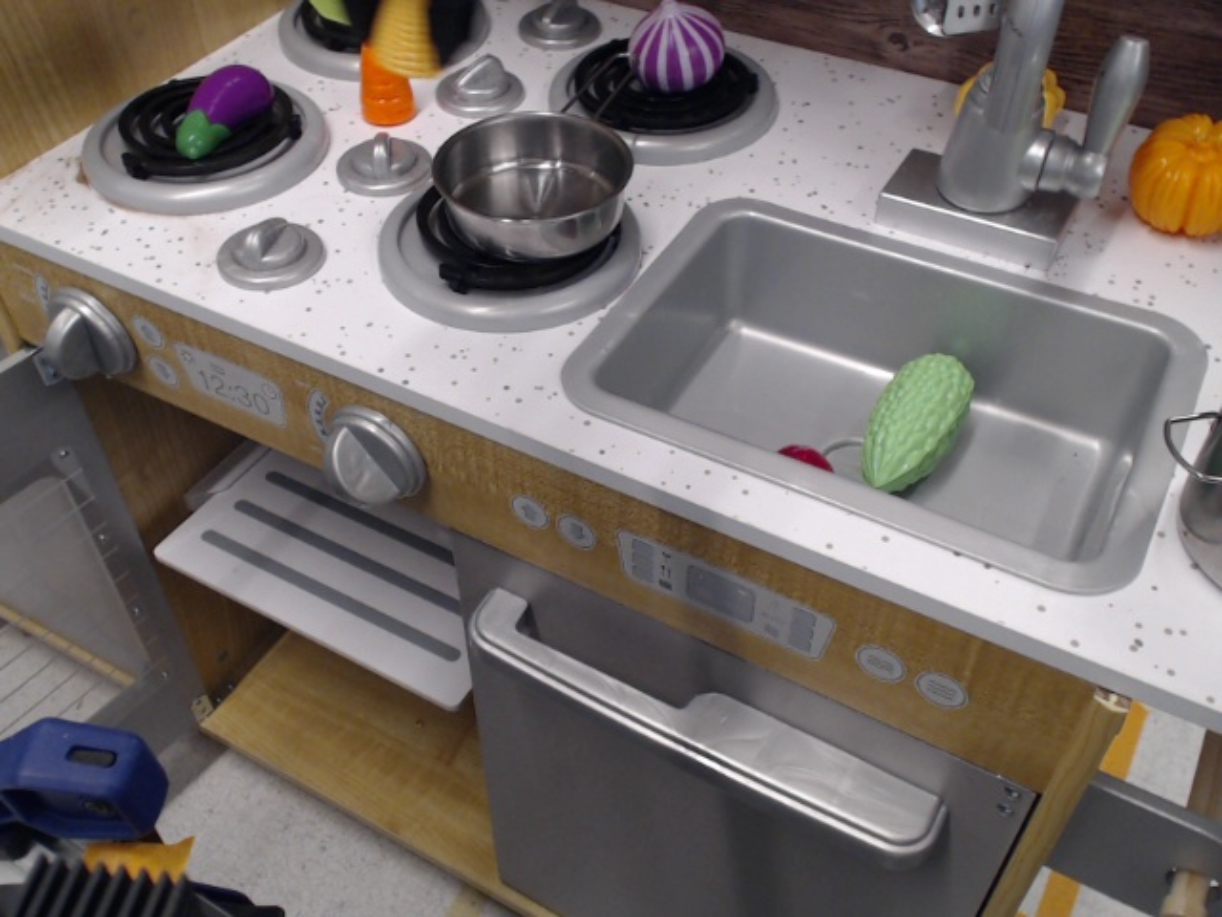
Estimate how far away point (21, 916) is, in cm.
21.3
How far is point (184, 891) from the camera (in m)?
0.26
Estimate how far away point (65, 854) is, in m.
0.27
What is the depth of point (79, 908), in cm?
21.4
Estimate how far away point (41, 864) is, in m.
0.27
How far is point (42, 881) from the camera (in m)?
0.27
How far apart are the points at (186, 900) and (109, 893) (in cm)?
1.8
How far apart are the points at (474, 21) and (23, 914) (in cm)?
44.3
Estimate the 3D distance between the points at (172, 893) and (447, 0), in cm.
39.2
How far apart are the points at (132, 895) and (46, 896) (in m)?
0.02
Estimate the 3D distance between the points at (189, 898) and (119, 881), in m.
0.02
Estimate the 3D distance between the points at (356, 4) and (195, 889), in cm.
41.2
